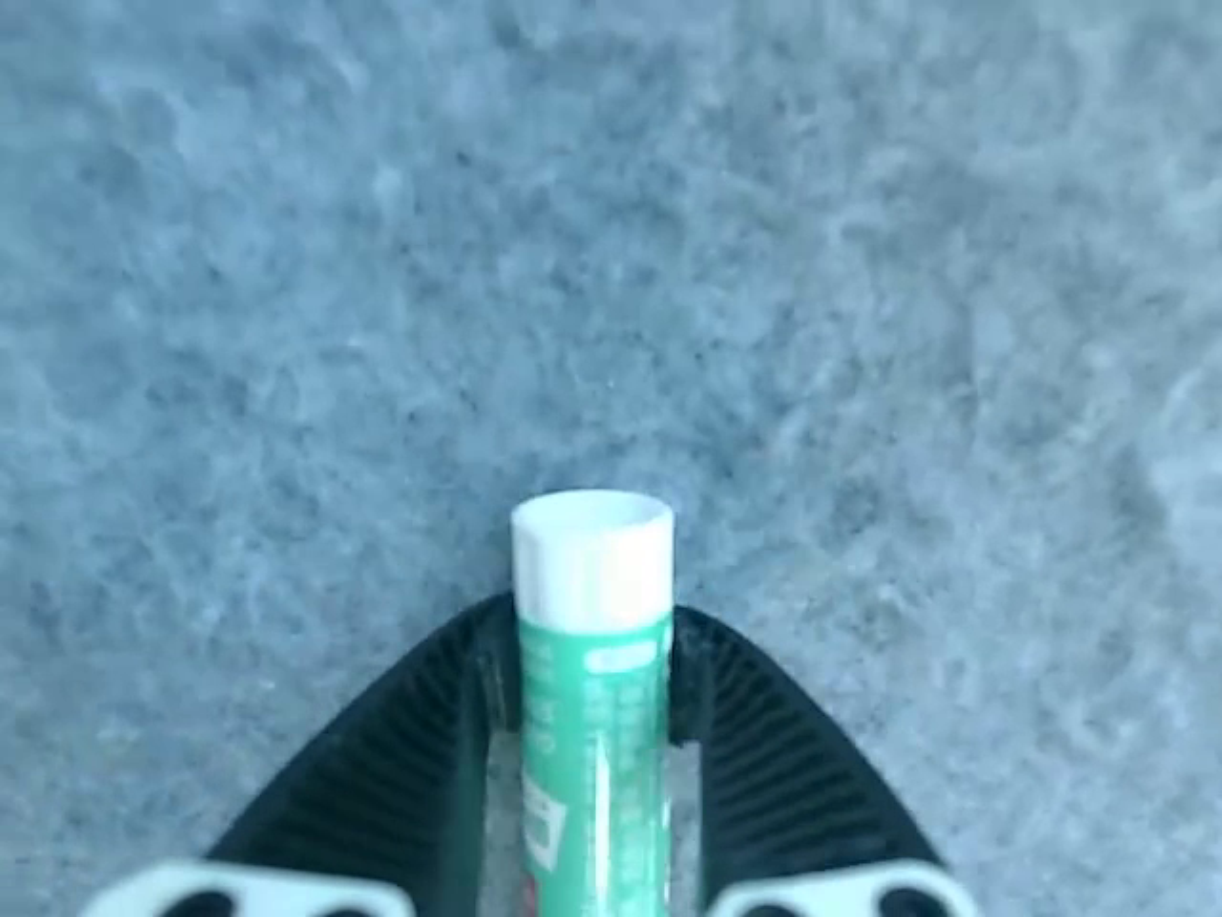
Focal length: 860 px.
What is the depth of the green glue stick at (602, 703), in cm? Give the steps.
Real size ≈ 1.8 cm
Endpoints: (524, 703), (667, 703)
Size in pixels = 667 − 524 = 143 px
Distance from the camera = focal length × real size / size in pixels = 860 × 1.8 / 143 = 10.8 cm
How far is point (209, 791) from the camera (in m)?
0.128
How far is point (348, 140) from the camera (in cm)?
11.0
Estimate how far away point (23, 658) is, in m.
0.123
